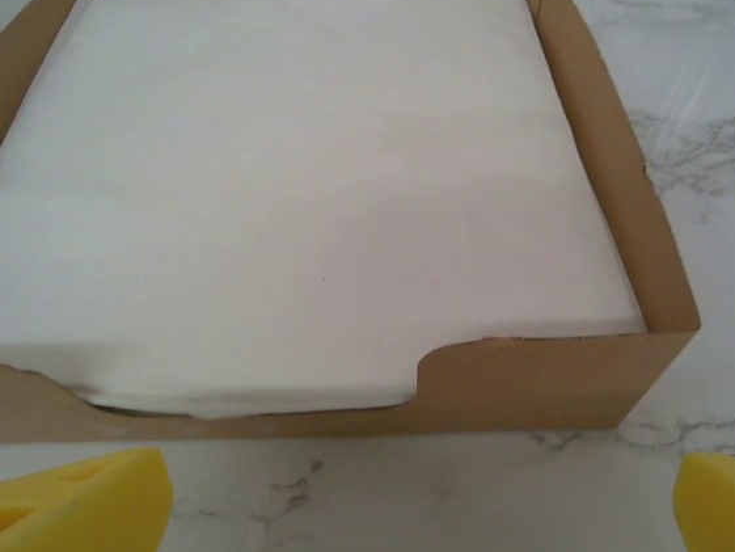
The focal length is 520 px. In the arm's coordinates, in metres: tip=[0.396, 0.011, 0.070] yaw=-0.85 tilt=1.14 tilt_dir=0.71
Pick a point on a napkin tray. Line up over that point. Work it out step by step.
Napkin tray: pixel (550, 386)
Where the gripper would land: (420, 547)
Gap right in the image ~ 0.033 m
Gap up in the image ~ 0.030 m
Image right, in the arm's axes = (cos(yaw), sin(yaw)) = (cos(-0.85), sin(-0.85)) = (0.660, -0.751)
Image up, in the arm's axes = (-sin(yaw), cos(yaw)) = (0.751, 0.660)
Move = gap right * image right + gap up * image up = 0.033 * (0.660, -0.751) + 0.030 * (0.751, 0.660) = (0.044, -0.005) m
New position = tip + move = (0.396, 0.011) + (0.044, -0.005) = (0.440, 0.006) m
Distance to move = sqrt(0.044**2 + (-0.005)**2) = 0.044 m
Lined up already (within 0.02 m)? 0.044 >= 0.02, so no
